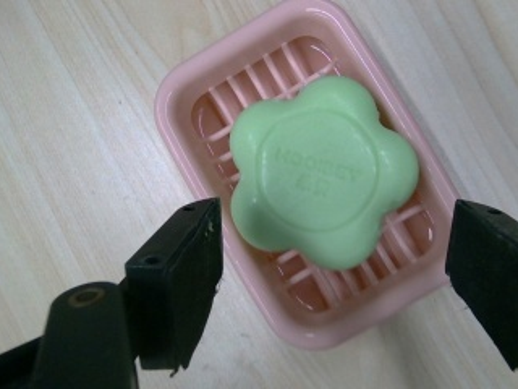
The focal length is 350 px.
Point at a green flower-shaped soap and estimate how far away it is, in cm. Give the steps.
Location: (327, 166)
Edge pixels: (323, 78), (323, 266)
Size in the image = 266 - 78 = 188 px
Actual size ≈ 6.1 cm
Distance = focal length × actual size / size in the image = 350 × 6.1 / 188 = 11.4 cm
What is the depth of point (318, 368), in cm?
16.0
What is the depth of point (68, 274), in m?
0.170
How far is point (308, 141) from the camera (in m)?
0.110
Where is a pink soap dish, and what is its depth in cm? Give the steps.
Location: (301, 44)
Edge pixels: (229, 36), (395, 312)
Size in the image = √((395 - 229)² + (312 - 36)²) = 322 px
Actual size ≈ 12.1 cm
Distance = focal length × actual size / size in the image = 350 × 12.1 / 322 = 13.2 cm
